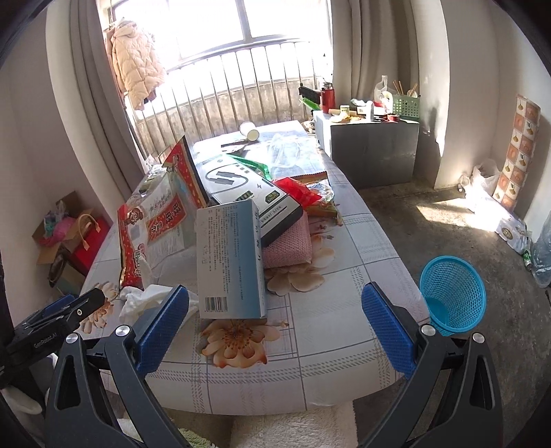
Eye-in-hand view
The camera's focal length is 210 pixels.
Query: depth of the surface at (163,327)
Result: approximately 7.8 centimeters
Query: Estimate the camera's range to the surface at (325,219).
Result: approximately 32.6 centimeters
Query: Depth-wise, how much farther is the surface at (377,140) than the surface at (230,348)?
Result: approximately 74.3 centimeters
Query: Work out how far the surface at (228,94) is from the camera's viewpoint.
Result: approximately 186.5 centimeters
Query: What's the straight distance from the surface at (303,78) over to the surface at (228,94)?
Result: approximately 79.2 centimeters
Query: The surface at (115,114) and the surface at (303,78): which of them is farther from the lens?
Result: the surface at (303,78)
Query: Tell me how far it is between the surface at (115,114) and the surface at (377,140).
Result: approximately 151.6 centimeters
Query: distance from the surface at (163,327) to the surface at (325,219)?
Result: approximately 28.6 centimeters
